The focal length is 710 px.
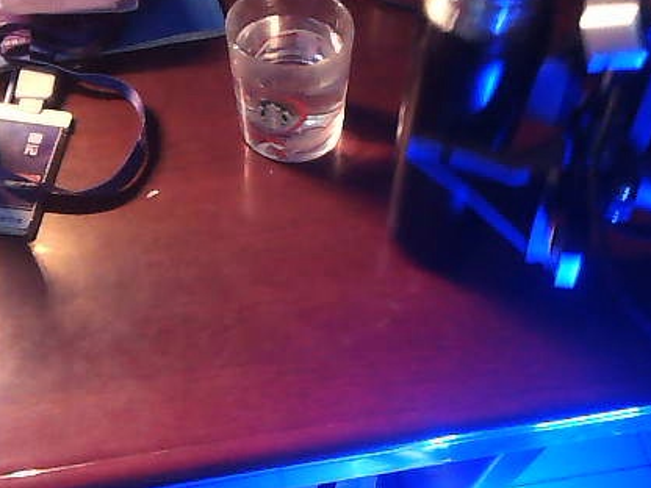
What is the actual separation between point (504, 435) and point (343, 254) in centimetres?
14.8

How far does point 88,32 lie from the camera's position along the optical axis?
0.538 meters

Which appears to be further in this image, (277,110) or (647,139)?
(277,110)

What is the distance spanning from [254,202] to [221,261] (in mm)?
51

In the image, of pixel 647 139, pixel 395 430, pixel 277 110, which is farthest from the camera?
pixel 277 110

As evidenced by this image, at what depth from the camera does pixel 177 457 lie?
381 millimetres

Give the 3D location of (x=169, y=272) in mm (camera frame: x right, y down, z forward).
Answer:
(-96, 18, 443)

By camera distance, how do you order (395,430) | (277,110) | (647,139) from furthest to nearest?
1. (277,110)
2. (395,430)
3. (647,139)

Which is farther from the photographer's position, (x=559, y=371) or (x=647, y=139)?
(x=559, y=371)

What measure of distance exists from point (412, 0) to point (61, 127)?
0.982 feet

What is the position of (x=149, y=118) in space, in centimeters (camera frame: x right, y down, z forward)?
(-12.5, -9.0, 51.2)

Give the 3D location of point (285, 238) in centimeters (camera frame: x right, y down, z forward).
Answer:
(-2.6, -0.4, 46.1)

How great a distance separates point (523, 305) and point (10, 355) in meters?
0.305

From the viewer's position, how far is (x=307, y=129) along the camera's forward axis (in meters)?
0.468

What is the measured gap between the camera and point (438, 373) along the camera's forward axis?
1.359ft

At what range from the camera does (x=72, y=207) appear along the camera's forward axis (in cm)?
46.7

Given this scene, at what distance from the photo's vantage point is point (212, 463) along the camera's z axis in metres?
0.382

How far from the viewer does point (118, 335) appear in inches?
16.49

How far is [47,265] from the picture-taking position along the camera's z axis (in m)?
0.443

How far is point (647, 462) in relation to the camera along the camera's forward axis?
1303 mm

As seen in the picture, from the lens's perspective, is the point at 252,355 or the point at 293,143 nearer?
the point at 252,355

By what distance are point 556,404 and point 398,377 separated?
0.093m

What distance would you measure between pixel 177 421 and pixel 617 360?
0.261m
